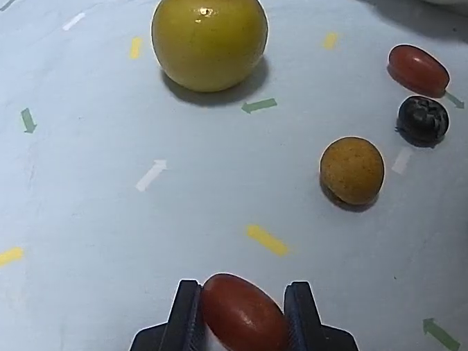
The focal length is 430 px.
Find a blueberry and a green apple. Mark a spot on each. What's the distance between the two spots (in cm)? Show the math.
Blueberry: pixel (421, 119), depth ≈ 15.6 cm
Green apple: pixel (209, 35), depth ≈ 14.9 cm
Gap across the image ≈ 8.8 cm
Depth gap = 15.6 - 14.9 = 0.7 cm
Total distance = √(gap across the image² + depth gap²) = √(8.8² + 0.7²) = 8.8 cm
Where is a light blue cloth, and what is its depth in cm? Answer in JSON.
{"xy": [82, 144], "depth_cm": 16.3}
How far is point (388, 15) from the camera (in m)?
0.212
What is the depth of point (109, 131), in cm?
16.7
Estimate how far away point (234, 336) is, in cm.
11.0
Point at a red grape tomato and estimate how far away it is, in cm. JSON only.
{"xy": [245, 318], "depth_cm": 10.9}
